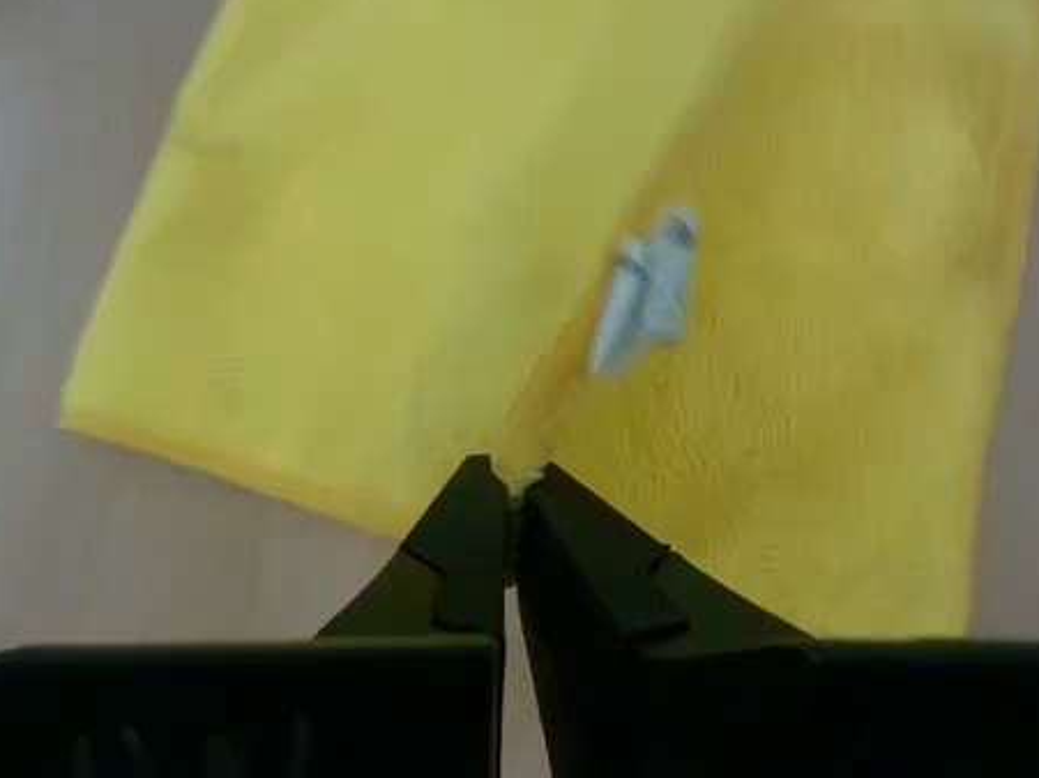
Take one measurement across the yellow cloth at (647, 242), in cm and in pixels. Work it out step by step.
True size ≈ 21.7 cm
Endpoints: (154, 163), (1014, 302)
Apparent size = sqrt((1014 - 154)^2 + (302 - 163)^2) = 871 px
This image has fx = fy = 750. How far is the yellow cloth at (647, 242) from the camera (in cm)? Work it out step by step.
Distance = focal length * true size / apparent size = 750 * 21.7 / 871 = 18.7 cm
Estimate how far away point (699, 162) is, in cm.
17.7
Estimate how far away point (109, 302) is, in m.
0.211
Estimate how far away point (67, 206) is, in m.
0.231
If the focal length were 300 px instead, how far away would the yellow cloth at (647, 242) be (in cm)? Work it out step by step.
Distance = focal length * true size / apparent size = 300 * 21.7 / 871 = 7.5 cm
